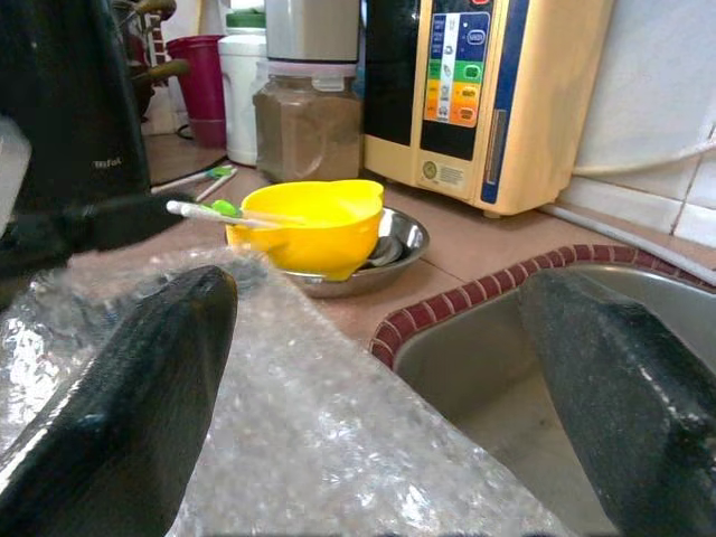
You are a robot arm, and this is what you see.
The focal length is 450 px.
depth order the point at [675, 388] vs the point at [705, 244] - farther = point at [705, 244]
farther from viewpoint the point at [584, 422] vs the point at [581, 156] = point at [581, 156]
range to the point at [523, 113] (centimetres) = 39.6
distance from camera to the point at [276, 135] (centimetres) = 52.4
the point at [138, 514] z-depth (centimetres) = 6.1
